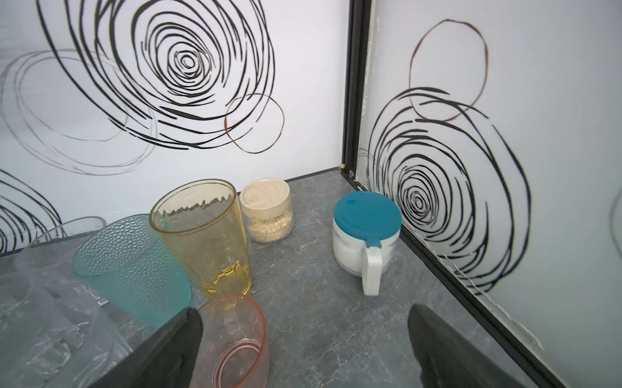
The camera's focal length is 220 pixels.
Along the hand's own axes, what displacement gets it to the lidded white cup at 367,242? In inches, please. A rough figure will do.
right by 3 in; down by 3 in; forward by 5 in
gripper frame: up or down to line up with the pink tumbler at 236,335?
down
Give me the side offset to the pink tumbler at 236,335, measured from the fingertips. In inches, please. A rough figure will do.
left by 3 in
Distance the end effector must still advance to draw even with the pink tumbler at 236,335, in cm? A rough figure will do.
10 cm
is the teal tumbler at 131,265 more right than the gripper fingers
no
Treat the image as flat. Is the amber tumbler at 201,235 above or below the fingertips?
above
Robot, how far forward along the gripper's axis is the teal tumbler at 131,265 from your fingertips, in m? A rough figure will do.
0.09 m
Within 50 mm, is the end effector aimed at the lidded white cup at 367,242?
no
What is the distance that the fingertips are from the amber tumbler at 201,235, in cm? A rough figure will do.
14 cm
